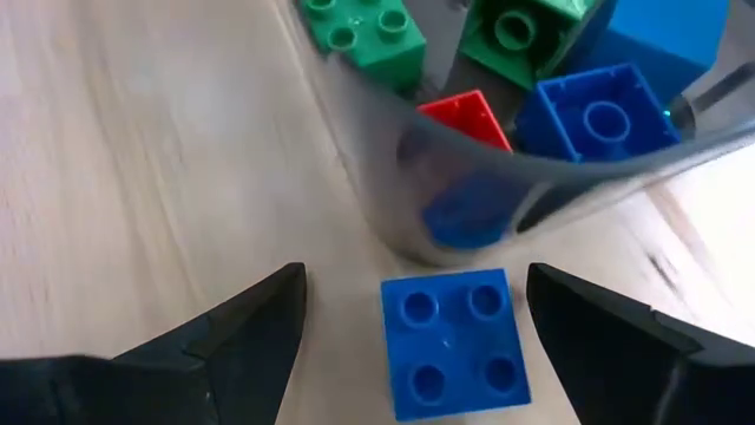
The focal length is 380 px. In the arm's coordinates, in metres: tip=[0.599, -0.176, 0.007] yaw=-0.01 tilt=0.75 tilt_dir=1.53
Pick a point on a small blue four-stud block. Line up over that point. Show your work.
Small blue four-stud block: pixel (454, 344)
Where the gripper would land: (421, 278)
Offset right in the picture: about 0.005 m
Offset up in the picture: about -0.019 m
Picture right, in the arm's axes = (cos(yaw), sin(yaw)) = (cos(-0.01), sin(-0.01)) = (1.000, -0.010)
Picture up, in the arm's axes = (-sin(yaw), cos(yaw)) = (0.010, 1.000)
Move = offset right * picture right + offset up * picture up = 0.005 * (1.000, -0.010) + (-0.019) * (0.010, 1.000) = (0.005, -0.019) m
Target = tip + move = (0.599, -0.176) + (0.005, -0.019) = (0.604, -0.195) m
Length of the move = sqrt(0.005^2 + (-0.019)^2) = 0.01965 m
Lined up to begin with (within 0.02 m)? 0.01965 < 0.02, so yes
